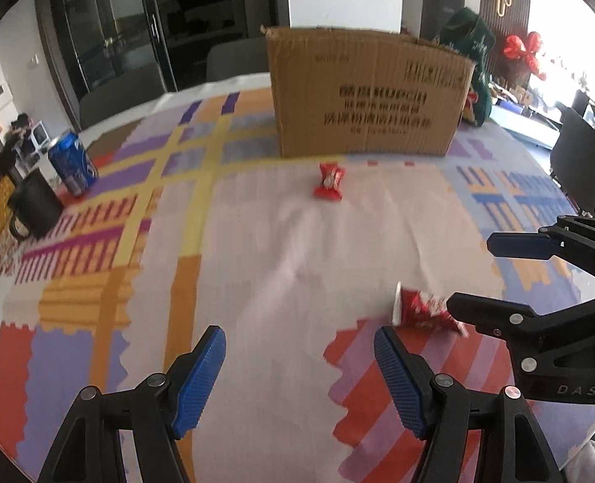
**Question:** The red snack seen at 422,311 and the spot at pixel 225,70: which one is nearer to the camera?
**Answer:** red snack seen at 422,311

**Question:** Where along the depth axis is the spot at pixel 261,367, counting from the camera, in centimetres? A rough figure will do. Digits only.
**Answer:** 16

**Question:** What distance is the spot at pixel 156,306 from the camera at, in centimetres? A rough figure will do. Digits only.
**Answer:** 19

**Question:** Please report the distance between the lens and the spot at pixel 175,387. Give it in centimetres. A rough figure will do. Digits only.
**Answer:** 7

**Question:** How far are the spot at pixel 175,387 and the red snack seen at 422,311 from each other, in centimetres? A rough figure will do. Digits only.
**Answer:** 16

